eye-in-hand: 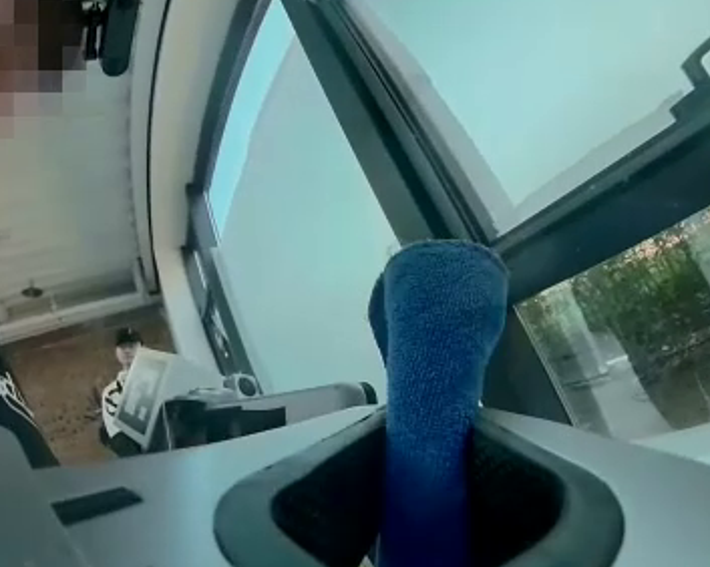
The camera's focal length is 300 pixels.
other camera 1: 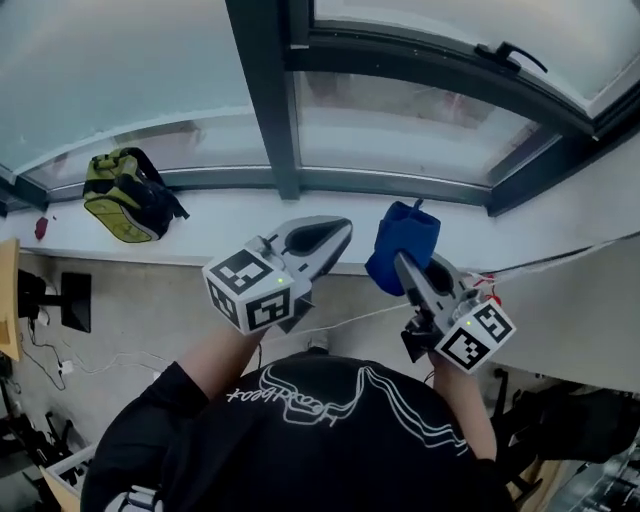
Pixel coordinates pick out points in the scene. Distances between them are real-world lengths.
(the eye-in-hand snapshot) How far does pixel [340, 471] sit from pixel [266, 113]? Roughly 1295 mm in a straight line.
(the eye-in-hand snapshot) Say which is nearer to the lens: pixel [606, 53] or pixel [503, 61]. Pixel [606, 53] is closer.
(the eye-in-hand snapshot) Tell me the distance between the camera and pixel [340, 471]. Estimated at 79 mm.
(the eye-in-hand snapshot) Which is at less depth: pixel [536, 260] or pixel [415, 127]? Pixel [536, 260].
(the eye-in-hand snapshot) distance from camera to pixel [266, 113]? That's 1104 mm.
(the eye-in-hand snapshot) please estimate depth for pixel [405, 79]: 524 mm or so.
